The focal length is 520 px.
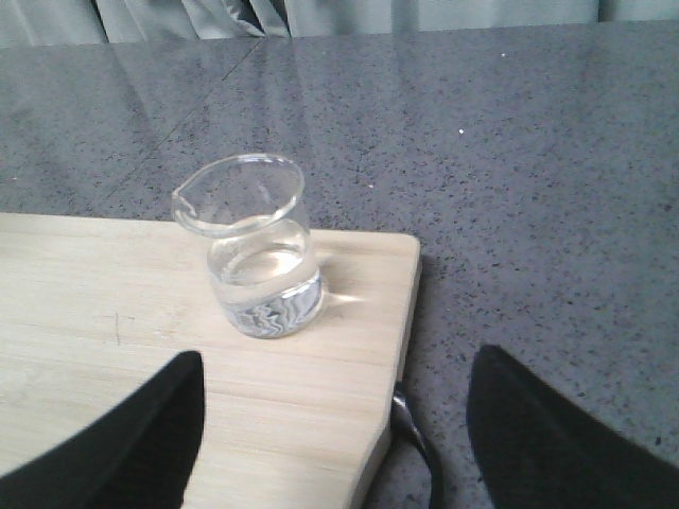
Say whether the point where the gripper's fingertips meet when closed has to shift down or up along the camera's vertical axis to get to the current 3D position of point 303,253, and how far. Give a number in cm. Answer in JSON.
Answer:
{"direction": "up", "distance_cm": 2.8}

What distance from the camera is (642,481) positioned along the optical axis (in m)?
0.067

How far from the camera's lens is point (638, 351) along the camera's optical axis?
8.06 inches

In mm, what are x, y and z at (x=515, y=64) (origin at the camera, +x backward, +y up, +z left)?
(-420, 144, -138)

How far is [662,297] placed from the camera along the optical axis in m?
0.223

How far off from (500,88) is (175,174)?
245mm

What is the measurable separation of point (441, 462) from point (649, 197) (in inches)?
7.29

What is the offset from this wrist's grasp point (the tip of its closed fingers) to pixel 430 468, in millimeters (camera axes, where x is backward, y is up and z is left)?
(-54, -42, -28)

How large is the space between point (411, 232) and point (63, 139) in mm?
312

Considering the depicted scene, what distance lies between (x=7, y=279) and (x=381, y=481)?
211 millimetres

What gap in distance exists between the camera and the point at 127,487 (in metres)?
0.075

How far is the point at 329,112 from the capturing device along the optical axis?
40.0 cm

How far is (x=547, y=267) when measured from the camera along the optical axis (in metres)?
0.245

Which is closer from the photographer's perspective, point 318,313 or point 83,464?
point 83,464

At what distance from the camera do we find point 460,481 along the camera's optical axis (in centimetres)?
17.6

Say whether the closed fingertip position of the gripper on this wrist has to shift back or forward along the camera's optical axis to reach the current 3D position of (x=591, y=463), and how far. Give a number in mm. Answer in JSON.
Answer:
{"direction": "back", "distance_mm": 46}

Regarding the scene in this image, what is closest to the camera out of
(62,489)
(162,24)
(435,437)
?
(62,489)

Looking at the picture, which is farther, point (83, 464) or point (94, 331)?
point (94, 331)

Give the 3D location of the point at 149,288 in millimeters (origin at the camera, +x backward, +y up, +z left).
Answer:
(-244, -21, 91)

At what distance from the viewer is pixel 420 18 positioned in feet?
1.698

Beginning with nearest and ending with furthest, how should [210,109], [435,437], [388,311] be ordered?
[435,437] < [388,311] < [210,109]

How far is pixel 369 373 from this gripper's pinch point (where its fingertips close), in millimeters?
76

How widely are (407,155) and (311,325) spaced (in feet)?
0.536

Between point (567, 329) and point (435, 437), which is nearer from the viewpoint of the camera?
point (435, 437)

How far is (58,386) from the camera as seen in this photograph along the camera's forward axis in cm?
20.8

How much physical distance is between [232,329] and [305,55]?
353mm

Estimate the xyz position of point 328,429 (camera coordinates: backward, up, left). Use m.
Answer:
(-0.176, -0.063, 0.005)
